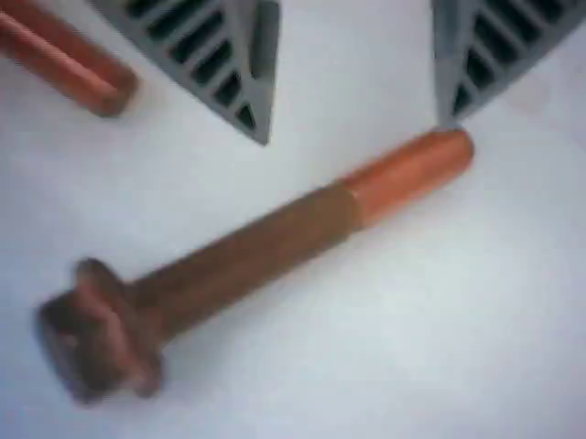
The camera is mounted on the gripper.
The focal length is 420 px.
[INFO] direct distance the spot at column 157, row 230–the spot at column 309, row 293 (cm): 6.6
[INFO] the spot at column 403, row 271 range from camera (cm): 15.6
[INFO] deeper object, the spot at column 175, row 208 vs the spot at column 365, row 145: spot at column 175, row 208
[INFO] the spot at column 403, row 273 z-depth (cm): 15.6
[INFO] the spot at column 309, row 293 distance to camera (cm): 16.6
